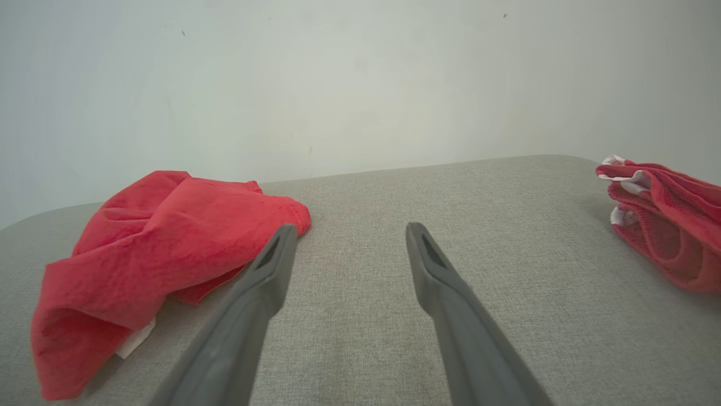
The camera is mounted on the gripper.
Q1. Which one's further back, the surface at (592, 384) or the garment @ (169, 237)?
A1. the garment @ (169, 237)

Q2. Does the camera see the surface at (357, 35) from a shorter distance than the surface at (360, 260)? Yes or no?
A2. no

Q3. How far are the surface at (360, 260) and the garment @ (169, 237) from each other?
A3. about 146 millimeters

